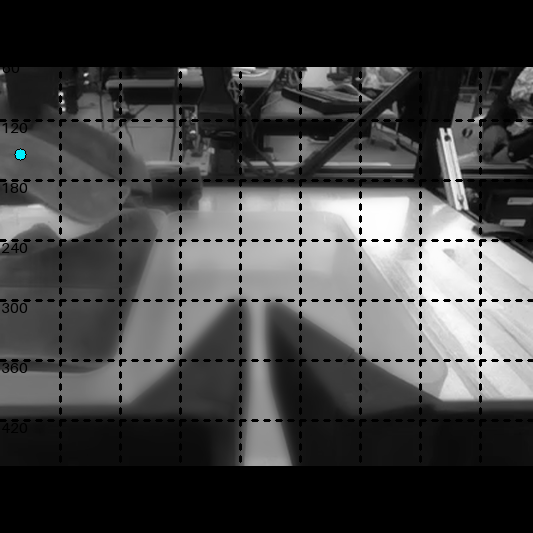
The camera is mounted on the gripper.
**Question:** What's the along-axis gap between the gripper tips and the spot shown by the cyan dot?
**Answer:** 0.153 m

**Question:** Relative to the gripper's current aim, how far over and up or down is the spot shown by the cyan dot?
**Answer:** 0.127 m left, 0.021 m up

